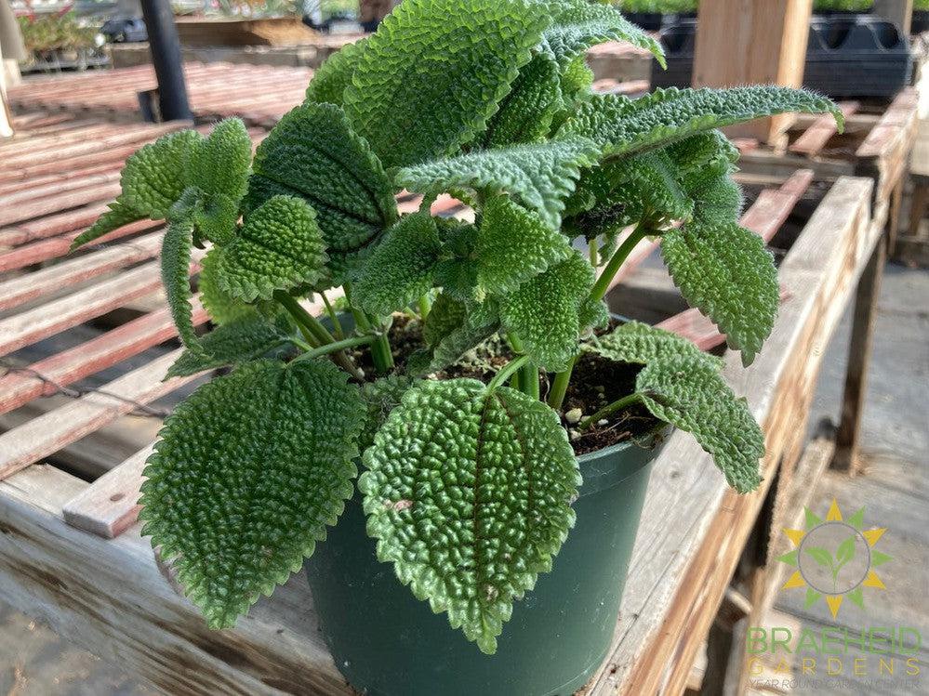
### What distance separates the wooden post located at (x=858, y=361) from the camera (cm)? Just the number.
200.1

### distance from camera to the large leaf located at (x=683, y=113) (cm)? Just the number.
53.5

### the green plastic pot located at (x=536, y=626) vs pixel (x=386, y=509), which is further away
green plastic pot located at (x=536, y=626)

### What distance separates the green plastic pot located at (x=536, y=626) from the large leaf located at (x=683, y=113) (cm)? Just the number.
23.9

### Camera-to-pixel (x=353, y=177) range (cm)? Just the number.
55.1

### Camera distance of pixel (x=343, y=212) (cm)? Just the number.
55.9

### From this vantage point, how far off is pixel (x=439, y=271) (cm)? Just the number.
53.8

